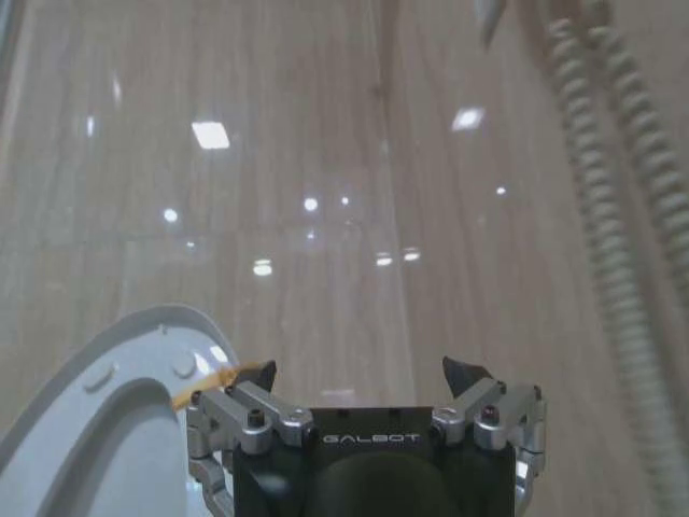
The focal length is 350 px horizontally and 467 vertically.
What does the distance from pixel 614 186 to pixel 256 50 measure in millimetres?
1015

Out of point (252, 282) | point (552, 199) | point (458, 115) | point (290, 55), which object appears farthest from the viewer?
point (290, 55)

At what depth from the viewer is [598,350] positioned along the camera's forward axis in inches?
9.76

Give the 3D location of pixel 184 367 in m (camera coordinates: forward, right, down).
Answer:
(0.515, -0.250, 0.115)

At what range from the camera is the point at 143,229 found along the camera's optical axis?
0.82 m

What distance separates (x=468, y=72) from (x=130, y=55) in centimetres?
98.5

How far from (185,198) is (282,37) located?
18.40 inches

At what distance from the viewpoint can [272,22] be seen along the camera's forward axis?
1030 mm

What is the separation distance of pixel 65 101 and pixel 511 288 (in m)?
1.15

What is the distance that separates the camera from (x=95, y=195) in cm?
83.9

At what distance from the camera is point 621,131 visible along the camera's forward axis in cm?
20.2

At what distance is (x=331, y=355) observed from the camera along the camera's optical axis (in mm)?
755

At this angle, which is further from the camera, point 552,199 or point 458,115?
point 458,115

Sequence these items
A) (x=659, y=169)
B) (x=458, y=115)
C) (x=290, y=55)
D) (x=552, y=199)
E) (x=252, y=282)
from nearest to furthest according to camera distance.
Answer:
(x=659, y=169) → (x=552, y=199) → (x=458, y=115) → (x=252, y=282) → (x=290, y=55)

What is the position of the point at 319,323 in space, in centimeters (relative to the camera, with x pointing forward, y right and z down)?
(77.7, -7.0, 9.7)

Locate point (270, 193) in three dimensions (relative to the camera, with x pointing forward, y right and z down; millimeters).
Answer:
(872, -202, -138)

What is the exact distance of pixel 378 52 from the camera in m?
1.01

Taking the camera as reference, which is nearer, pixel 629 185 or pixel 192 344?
pixel 629 185

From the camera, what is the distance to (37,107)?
0.91 metres

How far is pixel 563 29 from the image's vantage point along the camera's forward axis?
0.22 meters

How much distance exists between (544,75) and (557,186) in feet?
0.24

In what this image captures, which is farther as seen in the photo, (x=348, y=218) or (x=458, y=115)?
(x=348, y=218)

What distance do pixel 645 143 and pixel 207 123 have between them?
37.24 inches
